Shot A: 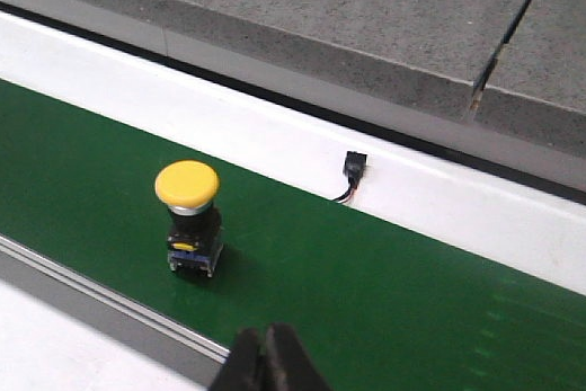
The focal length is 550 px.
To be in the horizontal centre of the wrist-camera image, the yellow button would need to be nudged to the right.
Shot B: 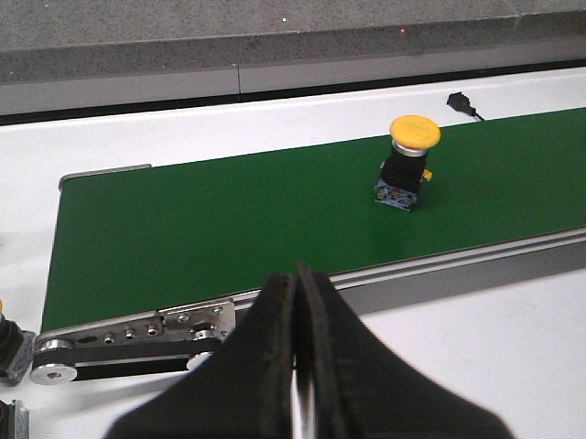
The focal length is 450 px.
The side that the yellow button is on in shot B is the right.
